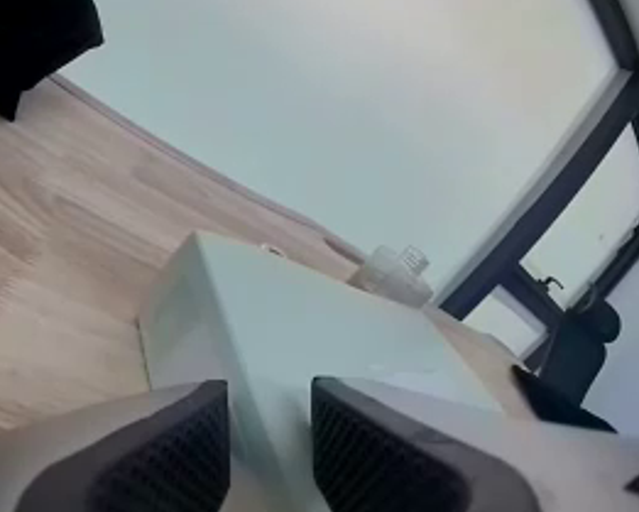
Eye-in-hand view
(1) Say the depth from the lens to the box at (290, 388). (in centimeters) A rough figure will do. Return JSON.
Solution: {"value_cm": 13}
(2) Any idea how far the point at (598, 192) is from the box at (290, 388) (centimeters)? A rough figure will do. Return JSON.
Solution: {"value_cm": 156}
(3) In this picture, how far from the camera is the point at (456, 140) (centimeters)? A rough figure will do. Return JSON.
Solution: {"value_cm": 96}
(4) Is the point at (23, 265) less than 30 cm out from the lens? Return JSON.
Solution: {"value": true}
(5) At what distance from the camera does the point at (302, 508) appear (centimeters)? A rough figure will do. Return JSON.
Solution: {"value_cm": 10}
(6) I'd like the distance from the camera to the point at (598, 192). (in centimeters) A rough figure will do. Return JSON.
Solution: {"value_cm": 124}
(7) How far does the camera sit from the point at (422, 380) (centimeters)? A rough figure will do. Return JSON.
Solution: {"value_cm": 21}
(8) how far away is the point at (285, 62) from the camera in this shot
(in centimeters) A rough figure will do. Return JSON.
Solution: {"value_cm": 73}
